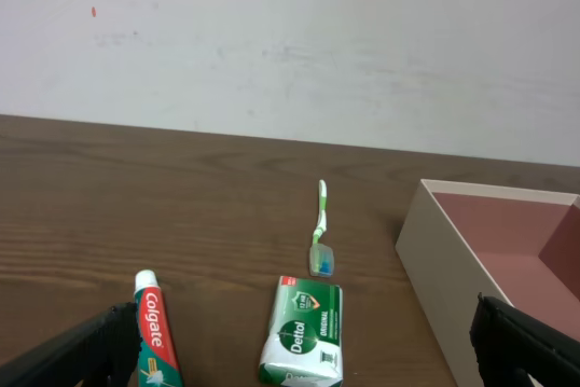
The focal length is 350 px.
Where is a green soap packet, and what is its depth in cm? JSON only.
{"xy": [302, 349], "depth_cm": 24.3}
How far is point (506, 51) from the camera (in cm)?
57.5
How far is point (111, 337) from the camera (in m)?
0.081
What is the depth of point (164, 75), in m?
0.547
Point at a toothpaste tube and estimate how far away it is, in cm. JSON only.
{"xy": [159, 364], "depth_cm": 23.2}
